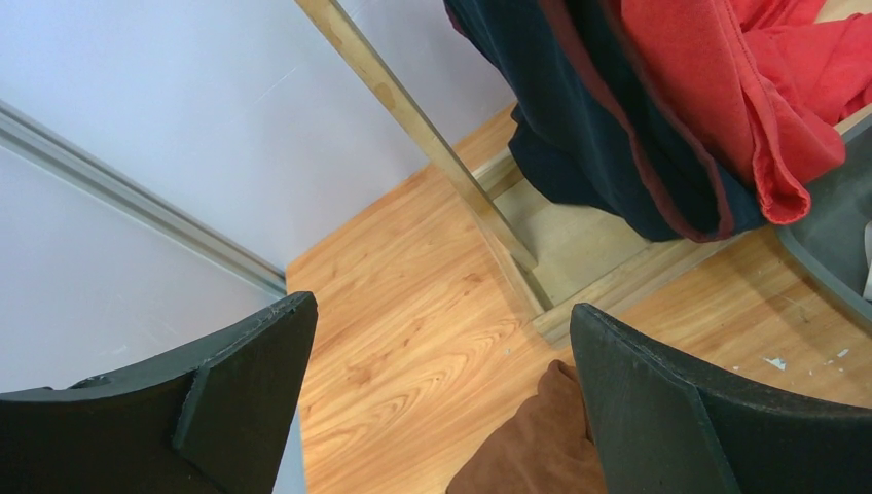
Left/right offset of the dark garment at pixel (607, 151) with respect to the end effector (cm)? right: 10.4 cm
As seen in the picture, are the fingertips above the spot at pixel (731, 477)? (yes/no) yes
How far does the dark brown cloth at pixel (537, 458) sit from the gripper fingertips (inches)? 10.1 in
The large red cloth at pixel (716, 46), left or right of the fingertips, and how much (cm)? right: 12.0 cm
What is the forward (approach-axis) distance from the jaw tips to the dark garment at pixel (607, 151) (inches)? 6.1 in
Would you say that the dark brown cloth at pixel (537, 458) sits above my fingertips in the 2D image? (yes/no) no
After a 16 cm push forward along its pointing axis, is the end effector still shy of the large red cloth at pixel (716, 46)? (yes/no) no
